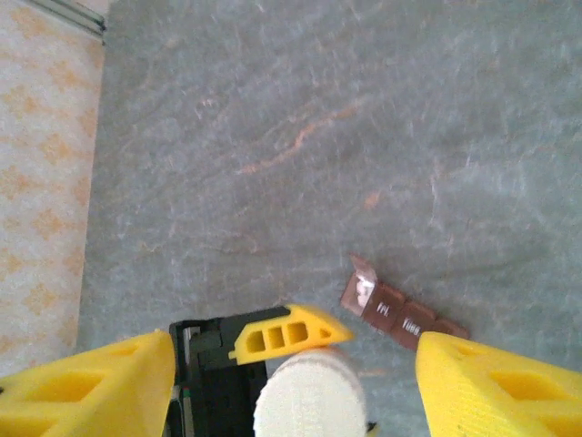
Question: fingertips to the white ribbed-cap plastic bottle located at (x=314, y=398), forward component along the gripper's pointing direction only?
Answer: 0.7 inches

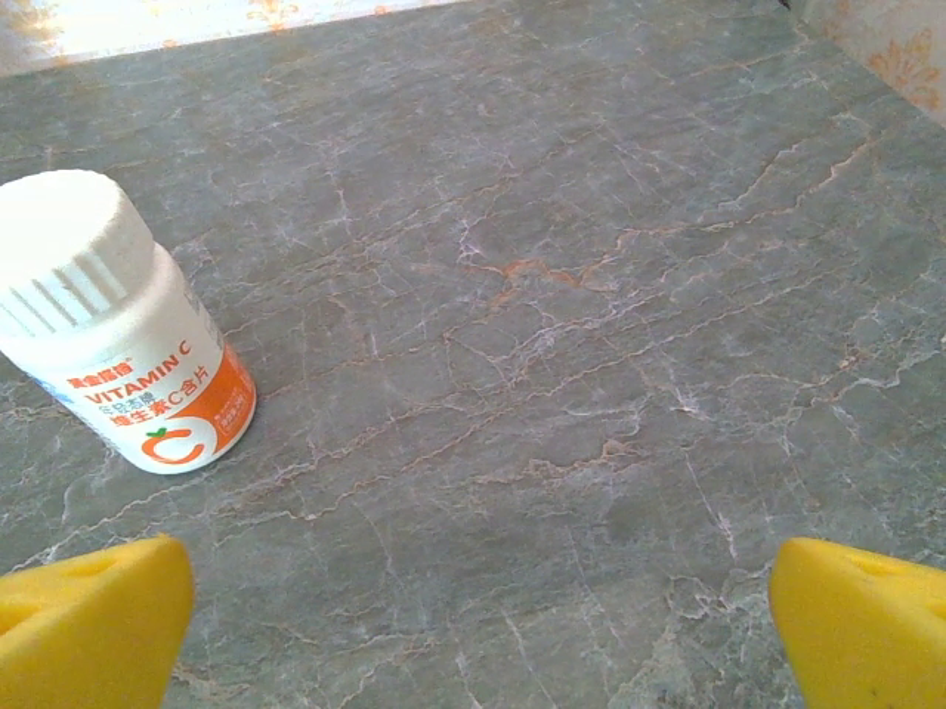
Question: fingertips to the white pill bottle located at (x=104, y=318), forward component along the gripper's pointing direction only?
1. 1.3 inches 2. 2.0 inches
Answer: 2

